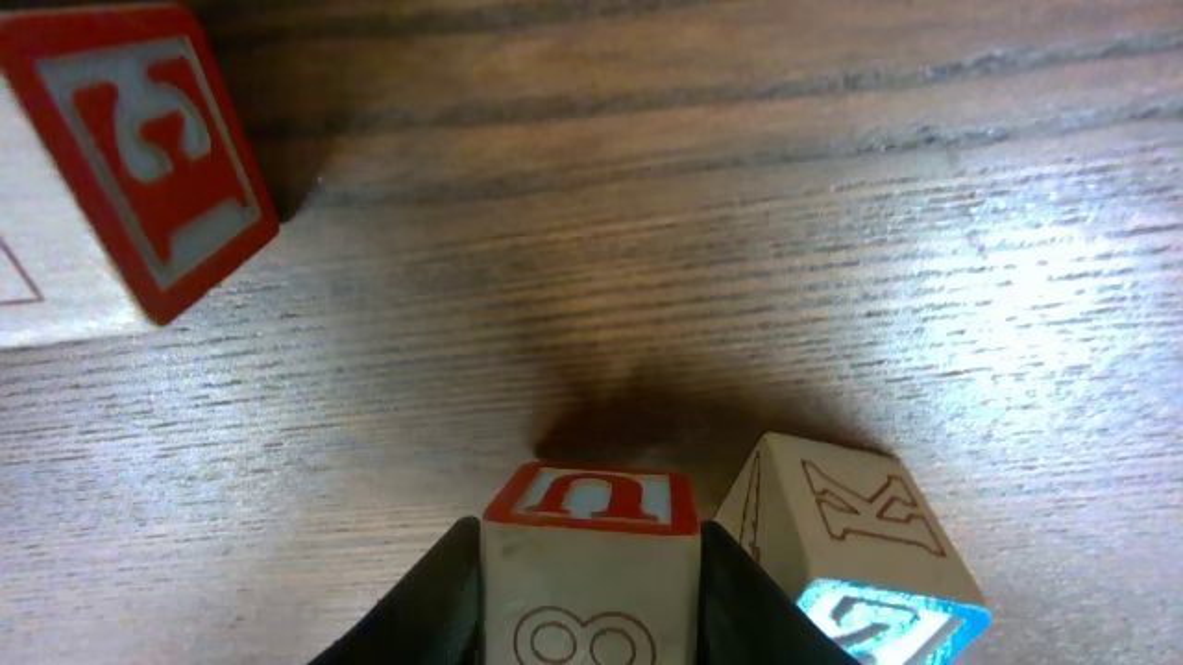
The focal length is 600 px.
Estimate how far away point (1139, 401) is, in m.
0.101
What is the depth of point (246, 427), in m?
0.109
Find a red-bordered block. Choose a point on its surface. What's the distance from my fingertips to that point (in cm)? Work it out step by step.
Where the fingertips would meet: pixel (585, 550), depth ≈ 9.5 cm
Red-bordered block: pixel (573, 497), depth ≈ 9.0 cm
Forward = object depth - fingertip depth = 9.0 - 9.5 = -0.5 cm
Right of the fingertips ≈ -0.2 cm
Down from the fingertips ≈ -1.0 cm
Straight-line distance = sqrt(forward^2 + right^2 + down^2) = sqrt((-0.5)^2 + (-0.2)^2 + (-1.0)^2) = 1.1 cm
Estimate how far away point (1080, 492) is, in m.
0.112
